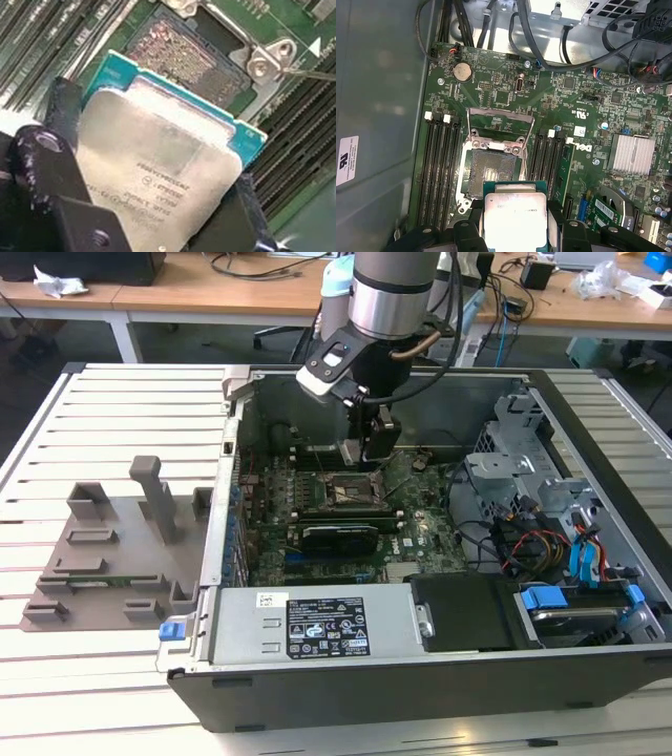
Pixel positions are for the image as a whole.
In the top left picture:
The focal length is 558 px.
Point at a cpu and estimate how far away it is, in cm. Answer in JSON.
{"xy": [162, 159], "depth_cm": 13.4}
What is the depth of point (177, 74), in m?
0.235
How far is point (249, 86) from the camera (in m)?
0.240
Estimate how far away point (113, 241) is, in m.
0.087
